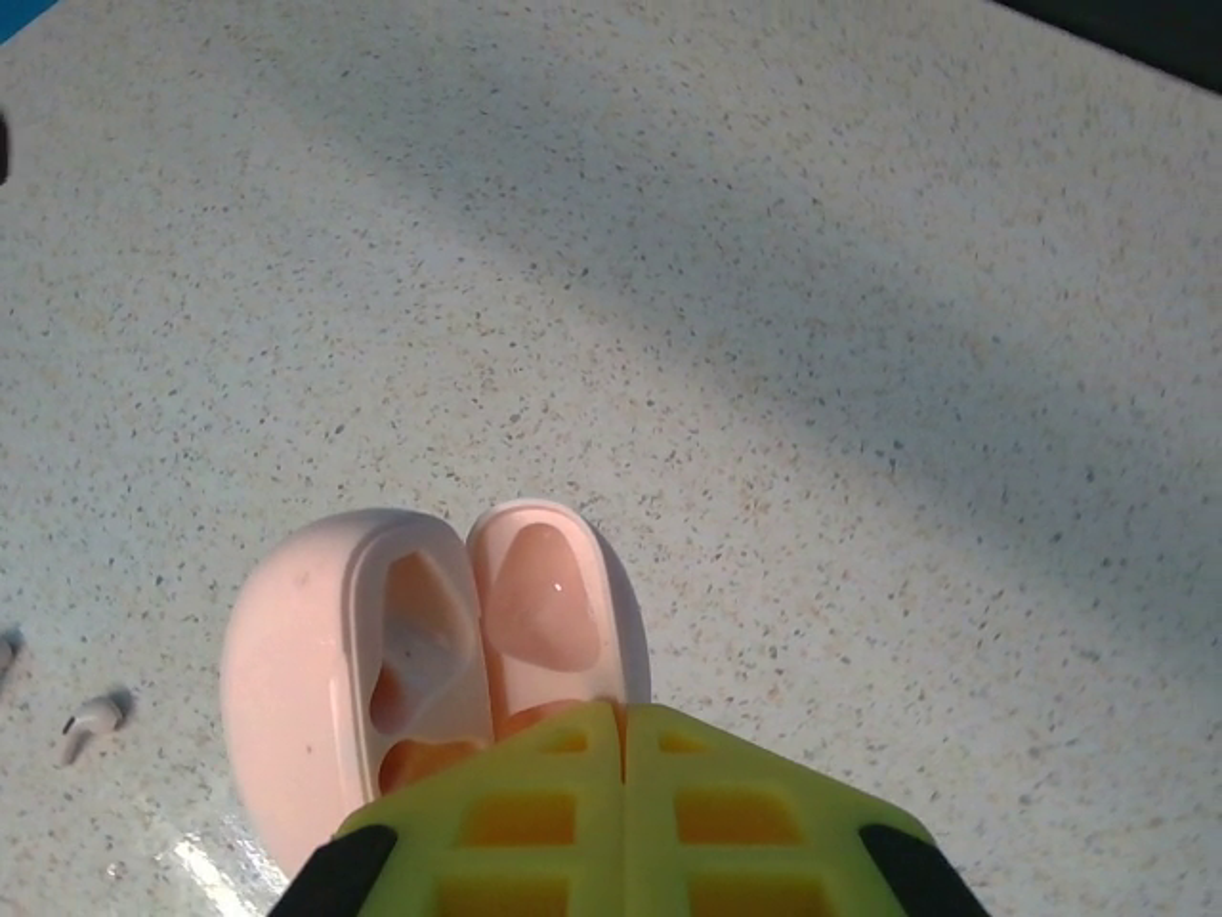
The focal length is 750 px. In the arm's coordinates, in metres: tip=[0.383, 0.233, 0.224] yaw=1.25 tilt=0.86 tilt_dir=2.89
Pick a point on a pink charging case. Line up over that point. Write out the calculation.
Pink charging case: at (344, 669)
Going straight down, the gripper lands at: (669, 765)
Error right in the picture ≈ -0.028 m
Error up in the picture ≈ 0.007 m
Picture right, in the arm's axes = (cos(yaw), sin(yaw)) = (cos(1.25), sin(1.25)) = (0.315, 0.949)
Picture up, in the arm's axes = (-sin(yaw), cos(yaw)) = (-0.949, 0.315)
Move = error right * picture right + error up * picture up = -0.028 * (0.315, 0.949) + 0.007 * (-0.949, 0.315) = (-0.015, -0.024) m
Target = tip + move = (0.383, 0.233) + (-0.015, -0.024) = (0.368, 0.209) m
Distance to move = sqrt((-0.015)^2 + (-0.024)^2) = 0.028 m
Lined up before the move (within 0.02 m)? 0.028 >= 0.02, so no
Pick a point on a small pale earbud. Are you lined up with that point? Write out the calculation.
Small pale earbud: at (92, 719)
Going straight down, the gripper lands at: (669, 765)
Error right in the picture ≈ -0.240 m
Error up in the picture ≈ 0.018 m
Picture right, in the arm's axes = (cos(yaw), sin(yaw)) = (cos(1.25), sin(1.25)) = (0.315, 0.949)
Picture up, in the arm's axes = (-sin(yaw), cos(yaw)) = (-0.949, 0.315)
Move = error right * picture right + error up * picture up = -0.240 * (0.315, 0.949) + 0.018 * (-0.949, 0.315) = (-0.093, -0.222) m
Target = tip + move = (0.383, 0.233) + (-0.093, -0.222) = (0.290, 0.011) m
Distance to move = sqrt((-0.093)^2 + (-0.222)^2) = 0.241 m
Lined up (within 0.02 m)? 0.241 >= 0.02, so no
